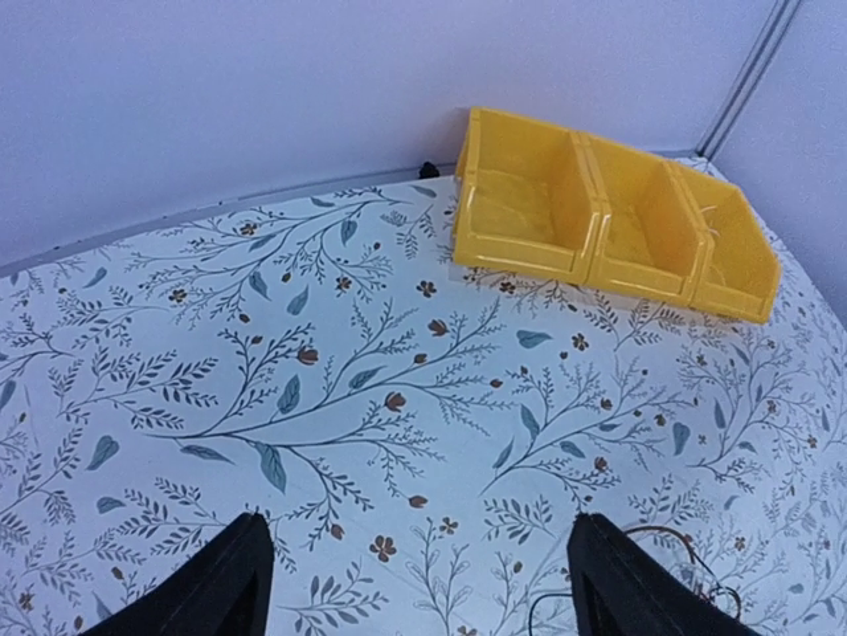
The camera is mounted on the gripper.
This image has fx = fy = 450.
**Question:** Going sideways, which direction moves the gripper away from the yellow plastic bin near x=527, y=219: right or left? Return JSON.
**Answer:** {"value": "left"}

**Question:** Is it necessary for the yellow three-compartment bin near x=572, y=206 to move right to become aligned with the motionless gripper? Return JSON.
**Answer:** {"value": false}

